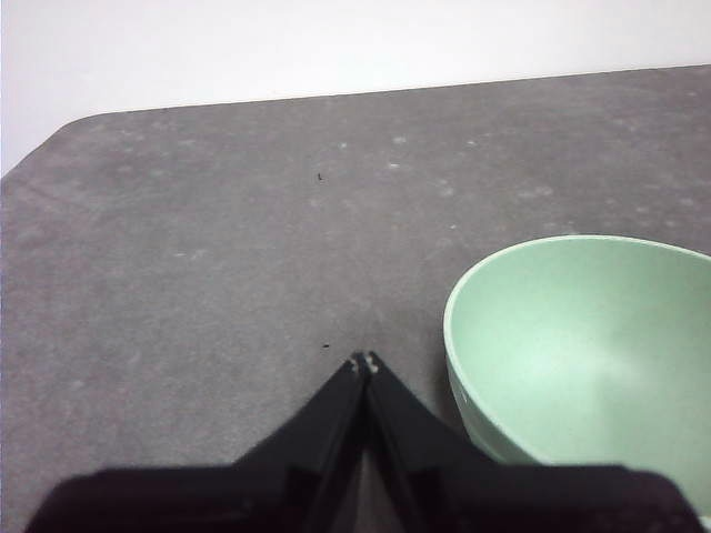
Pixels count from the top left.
Input: What's the distance to the surface at (323, 37) from the camera position (millimetres)? Just the number.
Output: 714
Input: Which object, the surface at (322, 26) or the surface at (662, 393), has more distance to the camera?
Output: surface at (322, 26)
Input: Judging from the image, how far is the surface at (471, 93) from the surface at (624, 253) (millimetres)? Just the number.
Output: 532
Input: Along the viewing direction, how far away is the surface at (240, 349) (millimetres)? Just the number.
Output: 311
Input: Estimate how far from the lens the surface at (74, 79) is. Answer in millimetres. Just the number.
Output: 706
